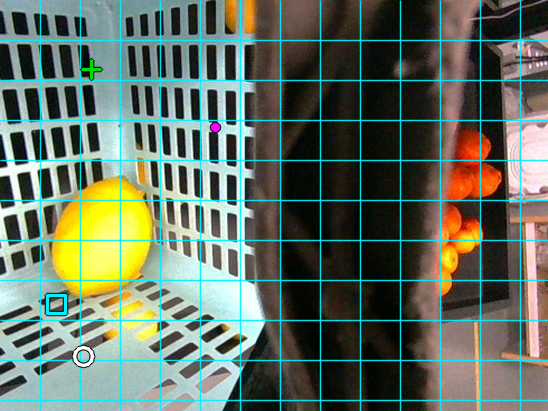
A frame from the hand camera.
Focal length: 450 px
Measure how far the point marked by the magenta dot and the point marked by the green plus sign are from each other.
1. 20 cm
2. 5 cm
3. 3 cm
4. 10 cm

4

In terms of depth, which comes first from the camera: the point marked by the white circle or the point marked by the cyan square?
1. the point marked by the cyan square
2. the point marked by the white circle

2

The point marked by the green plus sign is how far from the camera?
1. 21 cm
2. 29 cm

2

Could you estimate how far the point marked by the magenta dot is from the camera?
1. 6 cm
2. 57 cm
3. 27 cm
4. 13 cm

3

